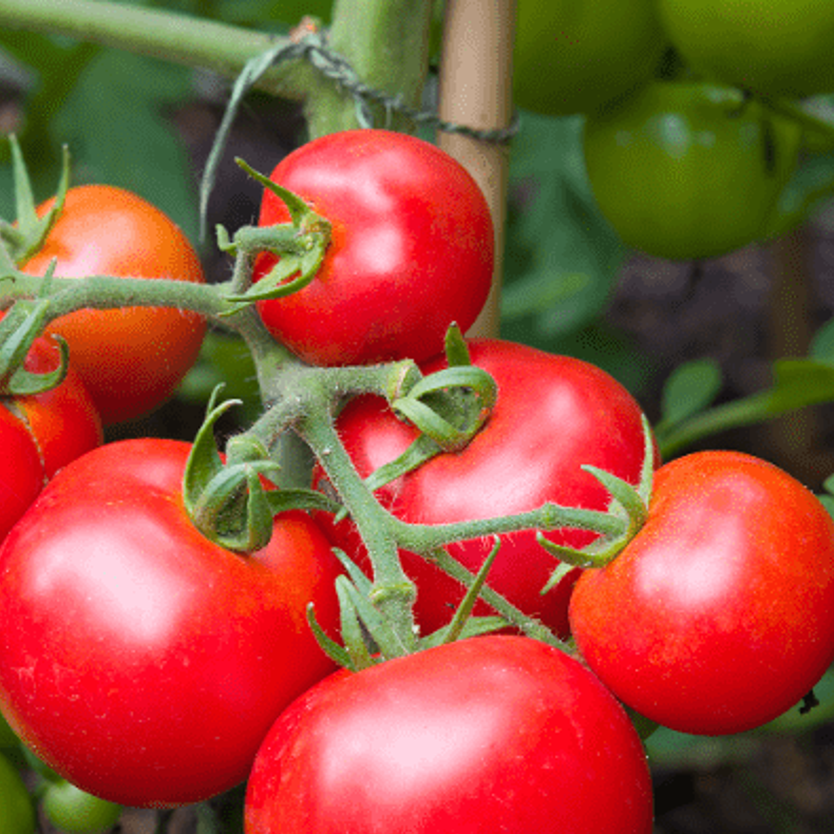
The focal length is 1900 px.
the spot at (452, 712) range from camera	0.318 metres
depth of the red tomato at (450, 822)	0.315 metres
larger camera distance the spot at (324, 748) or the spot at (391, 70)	the spot at (391, 70)
